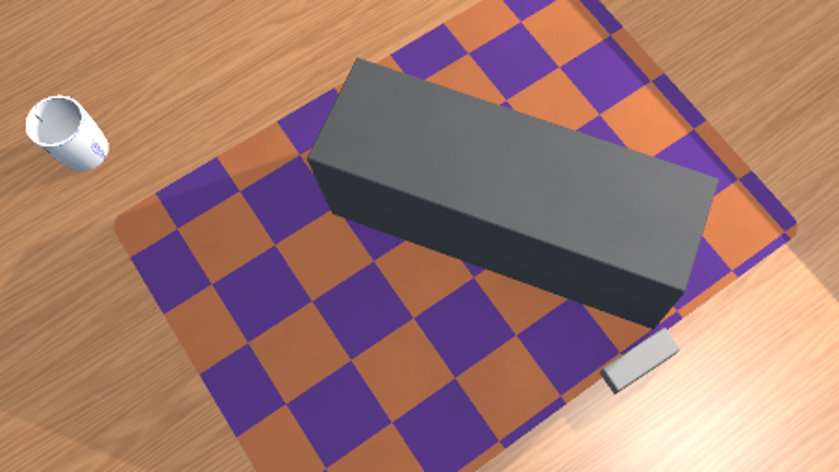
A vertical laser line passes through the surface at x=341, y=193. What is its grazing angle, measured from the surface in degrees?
0°
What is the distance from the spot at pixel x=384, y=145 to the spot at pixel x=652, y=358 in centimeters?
24 cm
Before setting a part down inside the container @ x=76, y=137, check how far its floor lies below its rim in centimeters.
5 cm
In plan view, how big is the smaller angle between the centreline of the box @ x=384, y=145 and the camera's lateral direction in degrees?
22°
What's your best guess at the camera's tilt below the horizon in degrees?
70°
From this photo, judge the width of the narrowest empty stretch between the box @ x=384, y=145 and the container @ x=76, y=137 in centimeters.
18 cm
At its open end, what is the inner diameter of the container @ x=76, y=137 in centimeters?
4 cm
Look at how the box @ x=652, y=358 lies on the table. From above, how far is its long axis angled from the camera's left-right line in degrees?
31°
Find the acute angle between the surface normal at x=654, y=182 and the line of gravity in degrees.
0°
